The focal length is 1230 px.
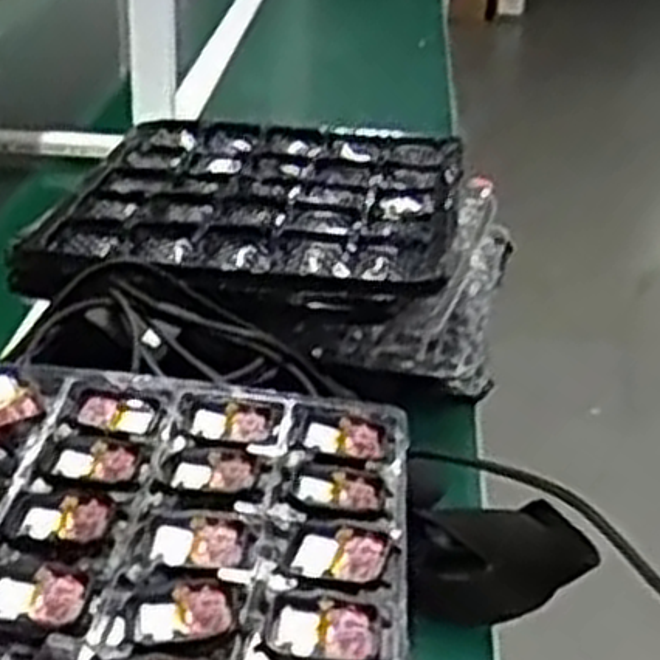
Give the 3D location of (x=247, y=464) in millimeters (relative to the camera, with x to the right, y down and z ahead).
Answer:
(-38, 61, 557)

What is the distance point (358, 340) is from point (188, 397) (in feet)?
0.677

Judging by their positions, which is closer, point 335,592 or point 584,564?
point 335,592

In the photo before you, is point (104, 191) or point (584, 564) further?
point (104, 191)

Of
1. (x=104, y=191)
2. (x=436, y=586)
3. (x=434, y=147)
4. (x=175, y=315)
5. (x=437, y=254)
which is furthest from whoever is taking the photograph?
(x=434, y=147)

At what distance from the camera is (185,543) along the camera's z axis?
1.633 feet

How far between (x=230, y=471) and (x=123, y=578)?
85 millimetres

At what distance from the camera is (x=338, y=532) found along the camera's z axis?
508 millimetres

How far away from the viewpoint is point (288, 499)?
1.739 feet

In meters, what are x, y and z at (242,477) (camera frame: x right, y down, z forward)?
(-0.039, 0.066, 0.544)

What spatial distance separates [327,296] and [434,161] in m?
0.247

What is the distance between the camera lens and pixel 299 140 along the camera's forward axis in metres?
0.991

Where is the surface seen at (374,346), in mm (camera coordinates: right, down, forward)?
(28, 11, 782)

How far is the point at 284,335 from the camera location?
772 mm

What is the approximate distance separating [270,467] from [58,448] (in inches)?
3.87

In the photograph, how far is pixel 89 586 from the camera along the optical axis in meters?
0.471

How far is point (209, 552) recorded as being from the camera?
0.497 metres

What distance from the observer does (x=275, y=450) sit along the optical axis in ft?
1.885

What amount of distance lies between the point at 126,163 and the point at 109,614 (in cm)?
52.8

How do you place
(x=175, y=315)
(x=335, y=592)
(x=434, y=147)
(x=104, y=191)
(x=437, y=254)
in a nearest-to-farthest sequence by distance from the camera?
1. (x=335, y=592)
2. (x=175, y=315)
3. (x=437, y=254)
4. (x=104, y=191)
5. (x=434, y=147)

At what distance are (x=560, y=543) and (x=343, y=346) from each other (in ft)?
0.706

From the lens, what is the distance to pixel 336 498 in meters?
0.542

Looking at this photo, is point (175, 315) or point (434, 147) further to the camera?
point (434, 147)
